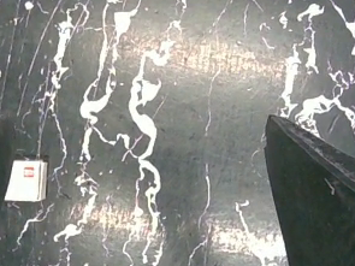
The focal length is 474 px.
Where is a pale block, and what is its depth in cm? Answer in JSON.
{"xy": [27, 181], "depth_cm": 37.0}
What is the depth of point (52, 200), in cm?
38.6
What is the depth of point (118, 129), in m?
0.389
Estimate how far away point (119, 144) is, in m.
0.388
